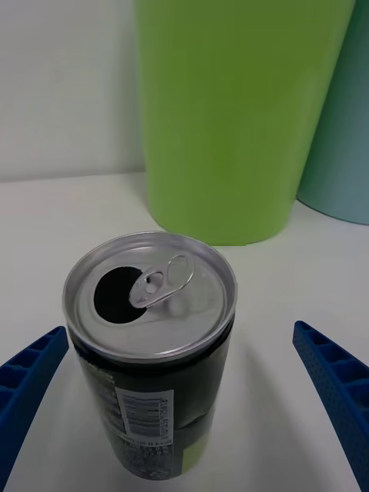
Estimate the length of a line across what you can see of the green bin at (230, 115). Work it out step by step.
Real size ≈ 14.2 cm
Edge pixels: (141, 123), (317, 123)
Size in the image = 317 - 141 = 176 px
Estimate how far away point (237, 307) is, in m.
0.224
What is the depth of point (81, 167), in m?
0.382
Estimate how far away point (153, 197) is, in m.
0.291
